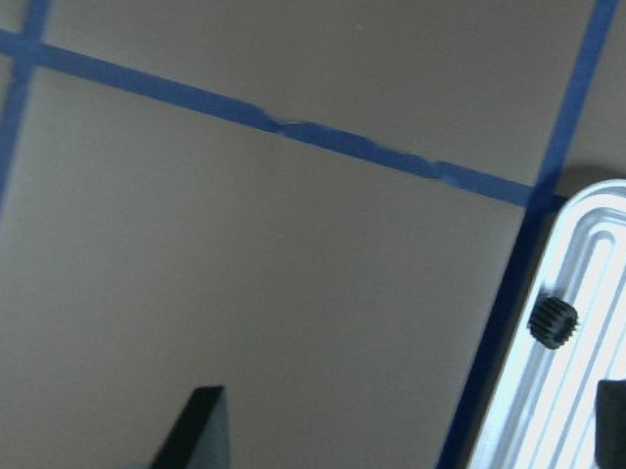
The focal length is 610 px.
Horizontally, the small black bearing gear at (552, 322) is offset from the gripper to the right.
